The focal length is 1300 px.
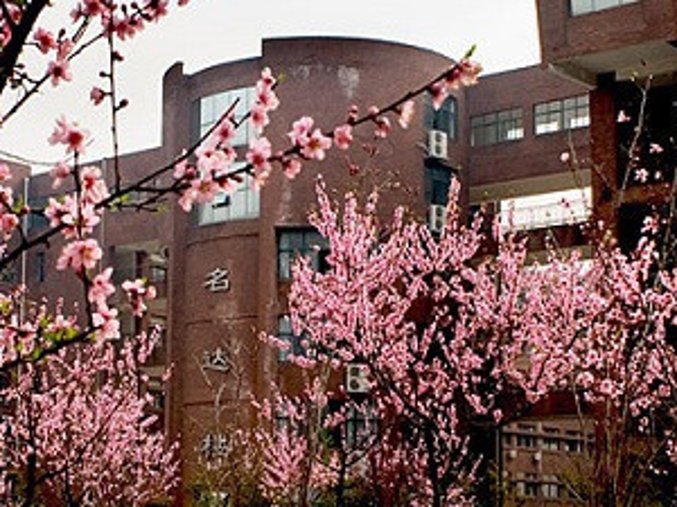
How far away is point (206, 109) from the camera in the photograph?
50.7 meters

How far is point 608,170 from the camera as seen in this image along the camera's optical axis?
4071 cm

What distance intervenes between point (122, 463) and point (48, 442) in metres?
3.78

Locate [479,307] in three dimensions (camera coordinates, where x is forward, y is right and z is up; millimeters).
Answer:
(24727, 2610, -1019)

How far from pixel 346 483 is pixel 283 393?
10.3 meters

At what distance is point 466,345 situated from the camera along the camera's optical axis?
84.5 ft

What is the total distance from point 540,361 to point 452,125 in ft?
87.7

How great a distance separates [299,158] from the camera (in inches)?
233

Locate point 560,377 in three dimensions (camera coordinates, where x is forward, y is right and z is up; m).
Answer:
(25.28, 4.19, -2.37)

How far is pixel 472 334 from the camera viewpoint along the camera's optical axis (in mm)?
25775

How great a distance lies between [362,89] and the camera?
48989mm

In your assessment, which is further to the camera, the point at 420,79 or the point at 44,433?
the point at 420,79

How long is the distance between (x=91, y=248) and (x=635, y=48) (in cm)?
3512

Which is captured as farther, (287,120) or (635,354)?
(287,120)

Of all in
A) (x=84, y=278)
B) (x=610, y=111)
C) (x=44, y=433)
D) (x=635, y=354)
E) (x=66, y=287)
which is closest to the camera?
(x=84, y=278)

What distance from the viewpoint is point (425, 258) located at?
30019 millimetres

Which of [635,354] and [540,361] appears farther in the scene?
[540,361]

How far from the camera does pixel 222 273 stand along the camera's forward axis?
163ft

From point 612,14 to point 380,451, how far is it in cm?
1519

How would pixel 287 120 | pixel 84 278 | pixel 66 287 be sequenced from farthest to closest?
pixel 66 287
pixel 287 120
pixel 84 278

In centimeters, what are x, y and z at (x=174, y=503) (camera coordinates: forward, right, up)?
(4836, -616, -943)

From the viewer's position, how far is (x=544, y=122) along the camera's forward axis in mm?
48531

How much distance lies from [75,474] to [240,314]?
1727 centimetres
